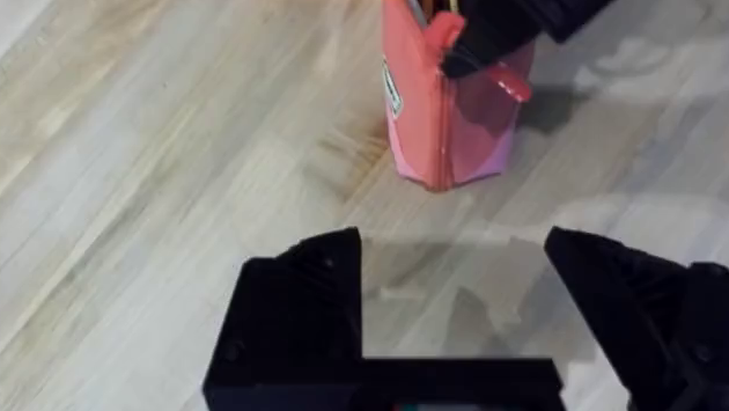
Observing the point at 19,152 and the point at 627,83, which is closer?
the point at 627,83

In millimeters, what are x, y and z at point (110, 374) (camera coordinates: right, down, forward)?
(-187, 124, 306)

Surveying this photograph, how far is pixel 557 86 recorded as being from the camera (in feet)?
1.010

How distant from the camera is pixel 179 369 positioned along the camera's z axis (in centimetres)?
30.1

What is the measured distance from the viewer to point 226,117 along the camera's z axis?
0.331 m

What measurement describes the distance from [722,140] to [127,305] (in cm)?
43.9

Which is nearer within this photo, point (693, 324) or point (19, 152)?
point (693, 324)

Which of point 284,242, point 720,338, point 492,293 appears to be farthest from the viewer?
point 284,242

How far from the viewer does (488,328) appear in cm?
28.5

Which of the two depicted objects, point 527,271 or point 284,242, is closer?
point 527,271

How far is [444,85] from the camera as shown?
21.9cm

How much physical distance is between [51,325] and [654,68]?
19.02 inches

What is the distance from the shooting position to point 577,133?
301mm

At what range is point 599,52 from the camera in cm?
30.9

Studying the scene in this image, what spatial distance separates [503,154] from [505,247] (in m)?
0.064

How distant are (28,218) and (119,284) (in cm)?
9.9

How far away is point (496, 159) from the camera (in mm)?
282

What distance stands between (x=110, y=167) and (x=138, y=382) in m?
0.167

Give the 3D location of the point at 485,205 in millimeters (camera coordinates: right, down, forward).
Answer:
(85, 0, 299)

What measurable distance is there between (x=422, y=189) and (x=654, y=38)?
19.8 cm

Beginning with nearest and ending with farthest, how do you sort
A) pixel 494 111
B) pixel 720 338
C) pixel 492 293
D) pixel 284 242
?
pixel 720 338 < pixel 494 111 < pixel 492 293 < pixel 284 242

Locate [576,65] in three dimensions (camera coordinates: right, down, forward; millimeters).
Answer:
(154, -102, 309)

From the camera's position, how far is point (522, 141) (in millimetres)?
304
